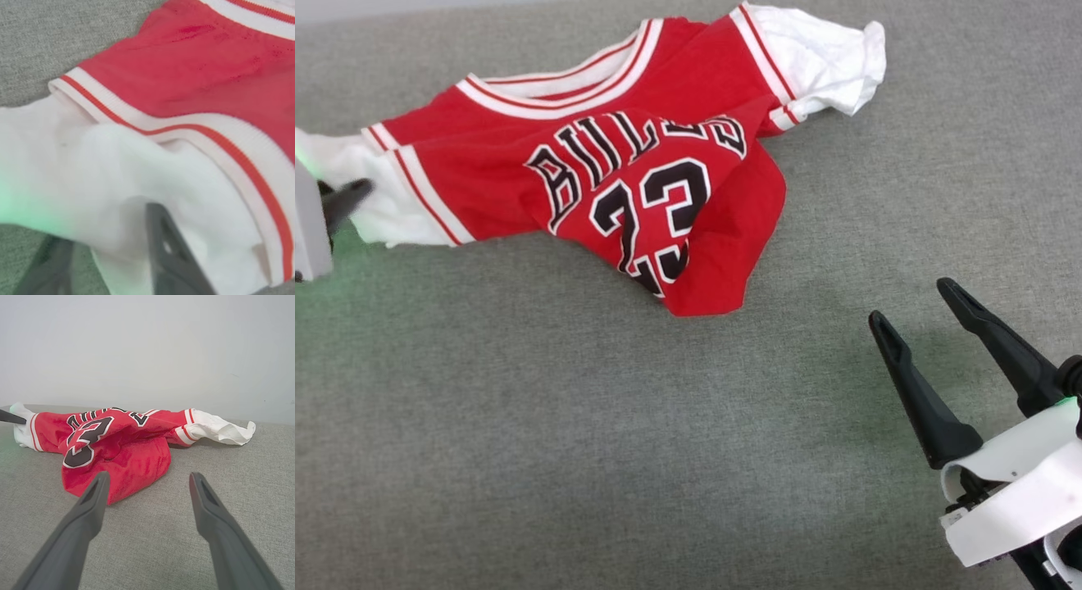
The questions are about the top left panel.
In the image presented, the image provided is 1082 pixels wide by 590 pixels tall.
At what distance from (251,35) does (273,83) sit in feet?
0.099

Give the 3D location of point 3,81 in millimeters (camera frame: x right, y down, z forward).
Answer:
(-72, -33, 165)

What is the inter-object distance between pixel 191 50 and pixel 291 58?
0.051 metres

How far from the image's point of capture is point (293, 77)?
0.161 meters

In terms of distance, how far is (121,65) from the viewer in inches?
6.10

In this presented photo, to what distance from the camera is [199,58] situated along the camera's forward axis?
0.536 feet

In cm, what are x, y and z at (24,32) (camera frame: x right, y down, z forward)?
(-6.5, -6.1, 17.6)

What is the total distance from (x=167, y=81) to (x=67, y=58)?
0.187 feet

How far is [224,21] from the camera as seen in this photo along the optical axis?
16.9cm

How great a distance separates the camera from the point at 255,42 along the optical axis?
0.562 ft

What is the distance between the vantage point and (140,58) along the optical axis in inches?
6.20

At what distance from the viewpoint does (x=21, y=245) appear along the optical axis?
0.472 feet

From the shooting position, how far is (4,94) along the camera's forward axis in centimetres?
16.3

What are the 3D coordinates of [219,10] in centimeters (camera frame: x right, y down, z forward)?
(3.4, -6.6, 16.8)

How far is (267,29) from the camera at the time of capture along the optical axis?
172 millimetres
